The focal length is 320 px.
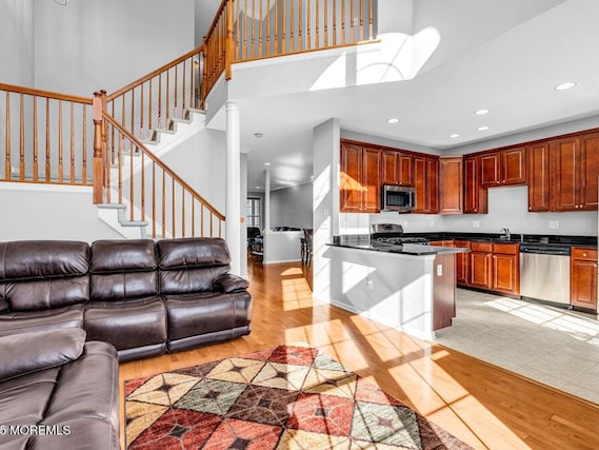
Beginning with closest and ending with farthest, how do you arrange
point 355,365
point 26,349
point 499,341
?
point 26,349
point 355,365
point 499,341

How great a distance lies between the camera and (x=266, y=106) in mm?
3971

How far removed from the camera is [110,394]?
1.30 m

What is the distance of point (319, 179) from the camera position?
4.66 meters

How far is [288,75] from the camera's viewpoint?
3532mm

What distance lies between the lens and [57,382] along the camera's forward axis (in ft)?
4.48

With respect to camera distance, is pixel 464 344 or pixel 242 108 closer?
pixel 464 344

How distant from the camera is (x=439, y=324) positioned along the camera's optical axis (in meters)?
3.24

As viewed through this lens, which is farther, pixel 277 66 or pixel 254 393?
pixel 277 66

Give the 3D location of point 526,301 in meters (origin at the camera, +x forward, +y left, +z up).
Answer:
(4.58, -3.33, -1.12)

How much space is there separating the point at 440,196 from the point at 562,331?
118 inches

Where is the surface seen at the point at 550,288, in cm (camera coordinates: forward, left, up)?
(432, -347, -87)

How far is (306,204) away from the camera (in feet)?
39.4

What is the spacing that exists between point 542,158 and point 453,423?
451cm

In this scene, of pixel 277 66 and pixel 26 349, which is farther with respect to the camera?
pixel 277 66

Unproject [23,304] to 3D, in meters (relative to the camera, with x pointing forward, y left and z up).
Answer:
(2.67, 2.31, -0.66)

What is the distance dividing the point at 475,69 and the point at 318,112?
6.12 feet

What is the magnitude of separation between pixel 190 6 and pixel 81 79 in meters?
2.62

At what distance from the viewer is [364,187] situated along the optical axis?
16.0ft

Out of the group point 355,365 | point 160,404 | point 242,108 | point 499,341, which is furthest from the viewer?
point 242,108

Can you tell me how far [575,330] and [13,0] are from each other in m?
7.84

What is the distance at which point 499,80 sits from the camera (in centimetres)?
314

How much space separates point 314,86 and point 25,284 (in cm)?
330
